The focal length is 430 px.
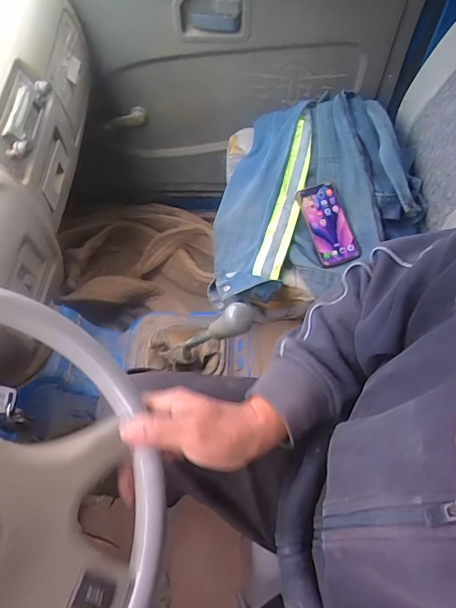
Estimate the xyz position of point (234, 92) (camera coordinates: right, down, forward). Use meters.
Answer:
(0.015, -0.456, 0.932)

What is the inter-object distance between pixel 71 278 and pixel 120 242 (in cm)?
17.0

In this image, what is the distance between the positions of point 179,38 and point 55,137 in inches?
13.39

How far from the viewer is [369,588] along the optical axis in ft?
0.95

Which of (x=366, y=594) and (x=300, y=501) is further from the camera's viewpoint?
(x=300, y=501)

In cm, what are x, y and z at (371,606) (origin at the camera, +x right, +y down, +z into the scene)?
(9.4, 20.0, 28.6)

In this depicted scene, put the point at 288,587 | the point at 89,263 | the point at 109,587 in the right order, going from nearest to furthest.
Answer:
the point at 109,587 → the point at 288,587 → the point at 89,263

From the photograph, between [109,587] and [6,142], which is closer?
[109,587]

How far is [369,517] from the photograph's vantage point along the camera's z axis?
29.1 centimetres

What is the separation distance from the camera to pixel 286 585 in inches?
17.15

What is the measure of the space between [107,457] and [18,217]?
1.155 feet

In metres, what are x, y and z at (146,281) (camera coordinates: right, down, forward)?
(-0.220, -0.060, 1.171)

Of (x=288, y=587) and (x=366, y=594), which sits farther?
(x=288, y=587)

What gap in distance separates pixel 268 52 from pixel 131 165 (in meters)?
0.45

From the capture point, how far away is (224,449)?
0.42m

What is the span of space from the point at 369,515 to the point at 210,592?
2.542 ft

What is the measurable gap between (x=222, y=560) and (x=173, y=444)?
2.233 ft

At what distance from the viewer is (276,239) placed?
0.79 meters

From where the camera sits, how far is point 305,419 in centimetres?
46.9

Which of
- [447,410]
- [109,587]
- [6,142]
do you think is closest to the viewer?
[447,410]

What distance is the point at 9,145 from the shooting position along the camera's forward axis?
1.959 ft

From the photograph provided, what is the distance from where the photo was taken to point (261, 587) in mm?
644

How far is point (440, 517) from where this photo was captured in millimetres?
242
